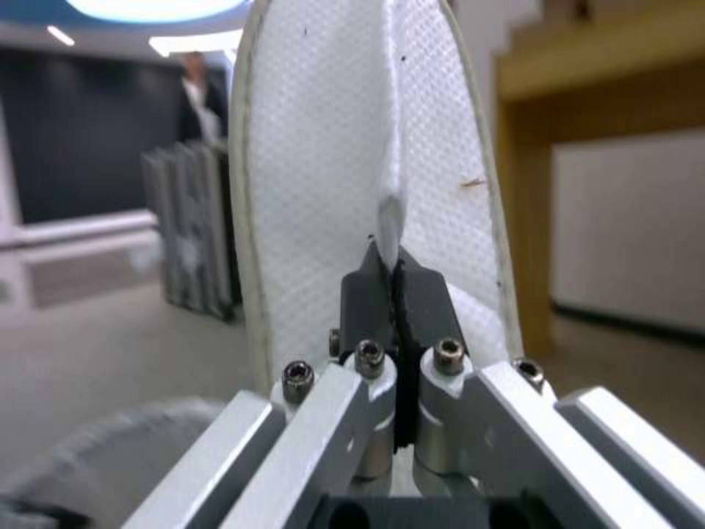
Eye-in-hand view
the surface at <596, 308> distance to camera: 1.45 m
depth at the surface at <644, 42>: 0.76 m
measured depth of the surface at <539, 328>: 1.20 m
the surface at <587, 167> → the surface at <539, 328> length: 0.62 m
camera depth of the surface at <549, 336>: 1.25 m
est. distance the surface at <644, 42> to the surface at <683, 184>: 0.70 m
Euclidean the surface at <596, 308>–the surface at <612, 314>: 0.06 m
